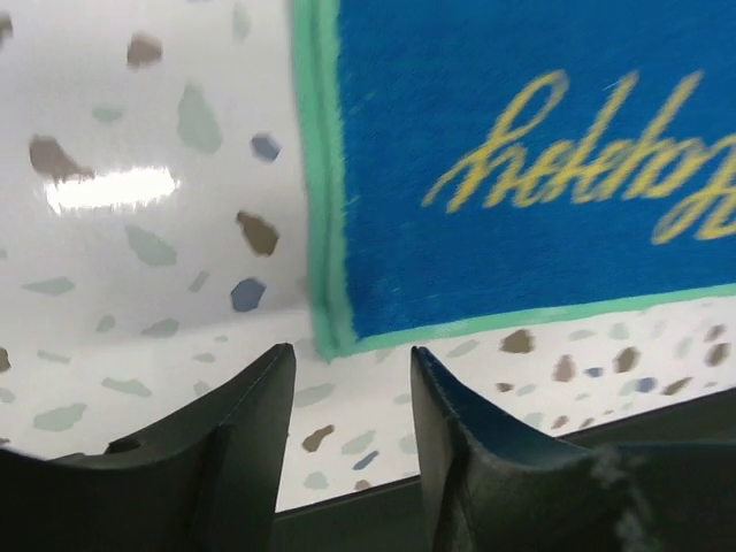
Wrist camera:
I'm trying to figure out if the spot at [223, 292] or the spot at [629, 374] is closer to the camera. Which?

the spot at [223, 292]

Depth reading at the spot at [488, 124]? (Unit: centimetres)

approximately 15.8 cm

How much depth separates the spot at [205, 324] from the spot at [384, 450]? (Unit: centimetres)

approximately 6.1 cm

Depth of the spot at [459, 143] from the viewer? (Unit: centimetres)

approximately 15.9 cm

